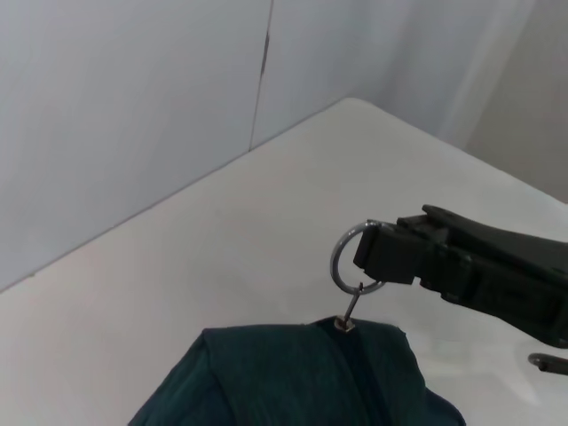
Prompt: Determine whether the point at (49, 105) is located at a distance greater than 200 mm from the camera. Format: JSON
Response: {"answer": true}

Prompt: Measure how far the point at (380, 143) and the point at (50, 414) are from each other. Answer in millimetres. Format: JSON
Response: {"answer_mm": 480}

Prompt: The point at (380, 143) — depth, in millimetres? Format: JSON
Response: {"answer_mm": 687}

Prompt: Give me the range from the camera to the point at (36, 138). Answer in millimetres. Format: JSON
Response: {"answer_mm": 380}

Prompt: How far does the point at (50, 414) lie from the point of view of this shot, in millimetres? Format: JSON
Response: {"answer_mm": 376}

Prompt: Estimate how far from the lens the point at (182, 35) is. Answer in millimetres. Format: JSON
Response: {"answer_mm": 435}

